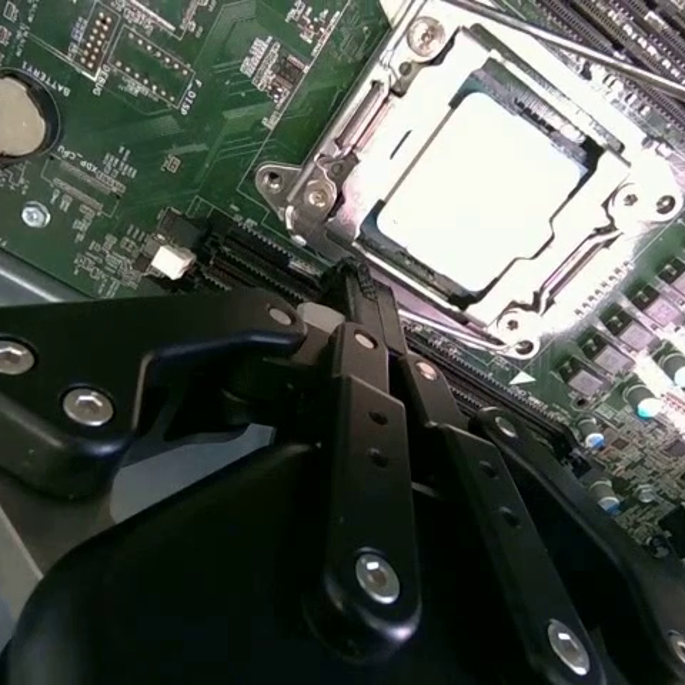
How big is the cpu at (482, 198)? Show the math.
Actual size: about 4.4 cm
Edges: (432, 267), (535, 128)
Size in the image = sqrt((535 - 432)^2 + (267 - 128)^2) = 173 px
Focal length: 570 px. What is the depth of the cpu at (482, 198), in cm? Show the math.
Depth = focal length * actual size / size in the image = 570 * 4.4 / 173 = 14.5 cm
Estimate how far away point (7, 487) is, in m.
0.070
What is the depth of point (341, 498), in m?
0.073
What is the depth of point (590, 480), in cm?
20.9
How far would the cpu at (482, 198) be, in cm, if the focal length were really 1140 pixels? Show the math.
Depth = focal length * actual size / size in the image = 1140 * 4.4 / 173 = 29.0 cm
